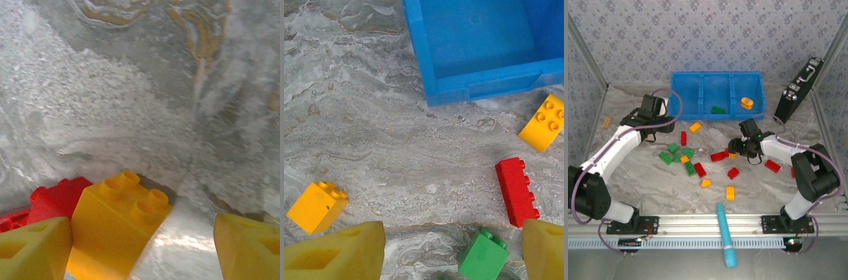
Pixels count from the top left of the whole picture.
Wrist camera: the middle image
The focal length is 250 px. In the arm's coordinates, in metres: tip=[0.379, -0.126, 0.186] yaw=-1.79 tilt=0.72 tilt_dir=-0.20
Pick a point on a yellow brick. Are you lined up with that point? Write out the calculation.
Yellow brick: at (546, 122)
Going straight down, the gripper lands at: (454, 219)
Error right in the picture ≈ 0.097 m
Error up in the picture ≈ 0.099 m
Picture right, in the arm's axes = (cos(yaw), sin(yaw)) = (cos(-1.79), sin(-1.79)) = (-0.217, -0.976)
Picture up, in the arm's axes = (-sin(yaw), cos(yaw)) = (0.976, -0.217)
Move = error right × picture right + error up × picture up = 0.097 × (-0.217, -0.976) + 0.099 × (0.976, -0.217) = (0.076, -0.116) m
New position = tip + move = (0.379, -0.126) + (0.076, -0.116) = (0.455, -0.242) m
Distance to move = √(0.076² + (-0.116)²) = 0.139 m
Lined up (within 0.02 m)? 0.139 ≥ 0.02, so no
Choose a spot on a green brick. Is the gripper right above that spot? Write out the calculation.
Green brick: at (483, 259)
Going straight down, the gripper lands at: (454, 219)
Error right in the picture ≈ 0.026 m
Error up in the picture ≈ -0.032 m
Picture right, in the arm's axes = (cos(yaw), sin(yaw)) = (cos(-1.79), sin(-1.79)) = (-0.217, -0.976)
Picture up, in the arm's axes = (-sin(yaw), cos(yaw)) = (0.976, -0.217)
Move = error right × picture right + error up × picture up = 0.026 × (-0.217, -0.976) + (-0.032) × (0.976, -0.217) = (-0.037, -0.018) m
New position = tip + move = (0.379, -0.126) + (-0.037, -0.018) = (0.342, -0.144) m
Distance to move = √((-0.037)² + (-0.018)²) = 0.041 m
Lined up (within 0.02 m)? 0.041 ≥ 0.02, so no
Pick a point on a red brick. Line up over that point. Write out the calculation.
Red brick: at (517, 191)
Going straight down, the gripper lands at: (454, 219)
Error right in the picture ≈ 0.059 m
Error up in the picture ≈ 0.028 m
Picture right, in the arm's axes = (cos(yaw), sin(yaw)) = (cos(-1.79), sin(-1.79)) = (-0.217, -0.976)
Picture up, in the arm's axes = (-sin(yaw), cos(yaw)) = (0.976, -0.217)
Move = error right × picture right + error up × picture up = 0.059 × (-0.217, -0.976) + 0.028 × (0.976, -0.217) = (0.015, -0.064) m
New position = tip + move = (0.379, -0.126) + (0.015, -0.064) = (0.394, -0.190) m
Distance to move = √(0.015² + (-0.064)²) = 0.066 m
Lined up before moving (within 0.02 m)? 0.066 ≥ 0.02, so no
